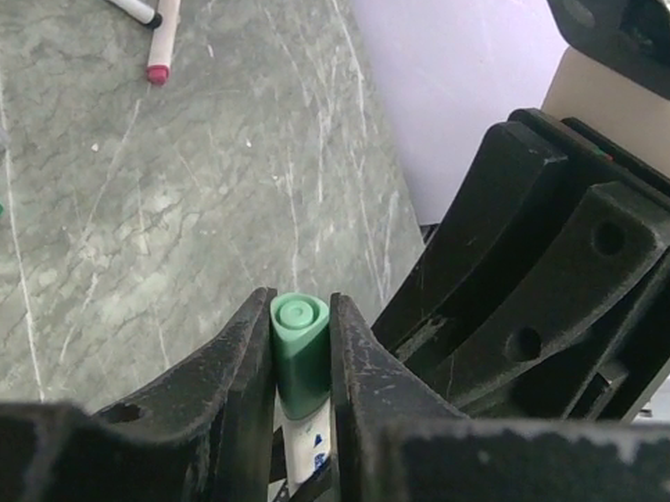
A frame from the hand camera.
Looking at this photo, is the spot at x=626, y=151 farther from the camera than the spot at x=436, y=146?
No.
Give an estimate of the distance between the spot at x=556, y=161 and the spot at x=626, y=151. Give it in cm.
2.1 centimeters.
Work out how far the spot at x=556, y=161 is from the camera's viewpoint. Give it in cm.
15.1 centimeters.
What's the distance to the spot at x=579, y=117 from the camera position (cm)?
16.3 centimeters.
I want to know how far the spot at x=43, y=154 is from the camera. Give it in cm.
28.1 centimeters.
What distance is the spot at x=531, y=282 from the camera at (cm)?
15.1 centimeters.
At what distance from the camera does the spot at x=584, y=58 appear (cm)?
15.4 centimeters.
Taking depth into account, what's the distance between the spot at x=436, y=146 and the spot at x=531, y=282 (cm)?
57.4 centimeters.
